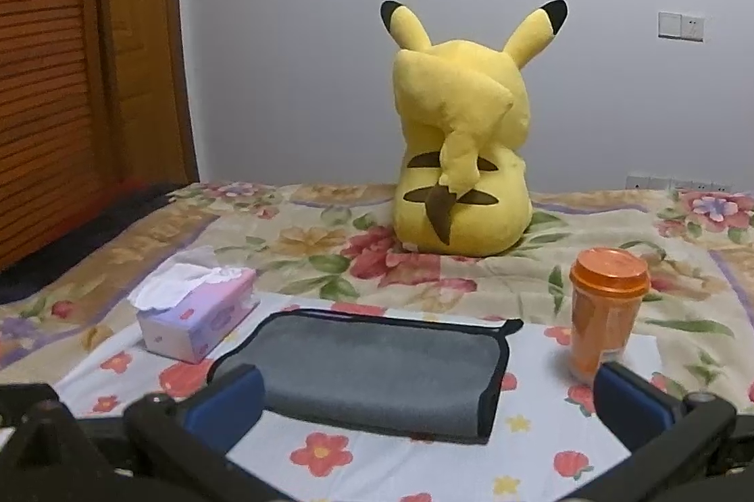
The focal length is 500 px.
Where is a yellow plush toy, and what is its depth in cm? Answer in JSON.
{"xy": [461, 95], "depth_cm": 72.8}
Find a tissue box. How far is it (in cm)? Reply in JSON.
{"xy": [190, 330], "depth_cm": 51.9}
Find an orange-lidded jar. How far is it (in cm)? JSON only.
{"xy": [611, 281], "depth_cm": 44.8}
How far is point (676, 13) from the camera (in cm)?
144.3
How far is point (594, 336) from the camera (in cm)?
47.6
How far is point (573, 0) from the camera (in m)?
1.515
